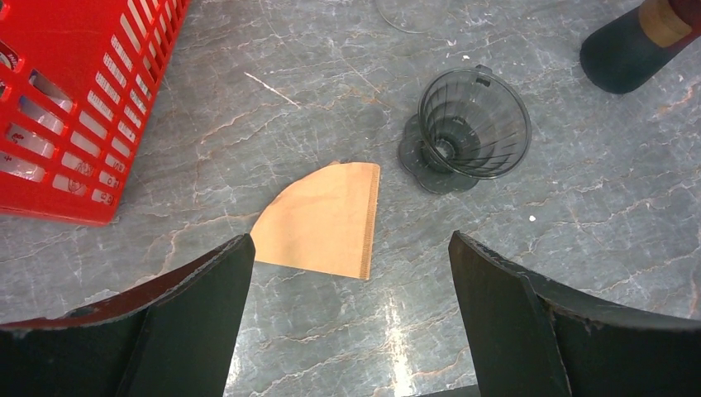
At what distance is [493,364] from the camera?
105mm

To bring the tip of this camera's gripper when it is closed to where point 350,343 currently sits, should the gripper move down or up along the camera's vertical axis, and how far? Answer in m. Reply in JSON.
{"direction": "down", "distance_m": 0.112}

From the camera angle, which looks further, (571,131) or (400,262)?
(571,131)

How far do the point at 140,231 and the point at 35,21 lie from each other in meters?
0.19

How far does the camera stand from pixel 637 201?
41.7 cm

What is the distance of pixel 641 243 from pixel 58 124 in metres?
0.55

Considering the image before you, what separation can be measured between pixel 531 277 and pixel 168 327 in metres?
0.09

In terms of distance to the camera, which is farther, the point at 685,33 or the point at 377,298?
the point at 685,33

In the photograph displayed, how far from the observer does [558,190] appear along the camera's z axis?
0.40m

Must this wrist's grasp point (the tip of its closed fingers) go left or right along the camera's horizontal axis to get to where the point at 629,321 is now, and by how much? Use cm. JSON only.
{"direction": "right", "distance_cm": 4.9}

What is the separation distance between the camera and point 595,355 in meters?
0.06

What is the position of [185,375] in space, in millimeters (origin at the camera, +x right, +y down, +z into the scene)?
(-42, 44, 88)

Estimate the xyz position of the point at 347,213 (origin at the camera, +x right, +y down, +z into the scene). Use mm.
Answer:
(-8, 14, 347)

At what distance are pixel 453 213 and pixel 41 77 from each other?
0.34 m

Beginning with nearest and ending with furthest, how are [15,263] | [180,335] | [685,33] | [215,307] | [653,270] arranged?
1. [180,335]
2. [215,307]
3. [15,263]
4. [685,33]
5. [653,270]

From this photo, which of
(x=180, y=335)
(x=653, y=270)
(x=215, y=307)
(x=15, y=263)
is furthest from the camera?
(x=653, y=270)

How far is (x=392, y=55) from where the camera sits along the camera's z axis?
408 millimetres

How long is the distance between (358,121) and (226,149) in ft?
0.45

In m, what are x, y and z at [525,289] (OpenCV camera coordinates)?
(0.041, 0.022, 0.086)

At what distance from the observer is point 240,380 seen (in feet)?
0.98

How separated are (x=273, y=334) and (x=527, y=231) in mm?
279

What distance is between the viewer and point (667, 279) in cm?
39.8

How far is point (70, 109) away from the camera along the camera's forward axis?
215 mm

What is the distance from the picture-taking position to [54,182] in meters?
0.22

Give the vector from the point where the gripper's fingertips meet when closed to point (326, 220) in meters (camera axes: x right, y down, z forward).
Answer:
(-0.026, 0.002, 0.192)

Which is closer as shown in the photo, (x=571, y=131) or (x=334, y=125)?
(x=334, y=125)

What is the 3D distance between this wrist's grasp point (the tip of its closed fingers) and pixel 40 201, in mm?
194
